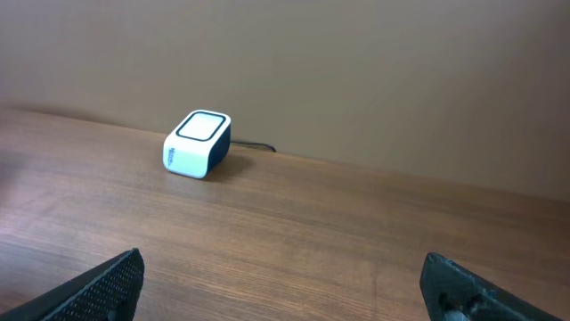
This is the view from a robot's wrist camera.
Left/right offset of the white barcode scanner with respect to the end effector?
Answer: 0.149 m to the left
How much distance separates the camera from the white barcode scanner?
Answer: approximately 0.496 m
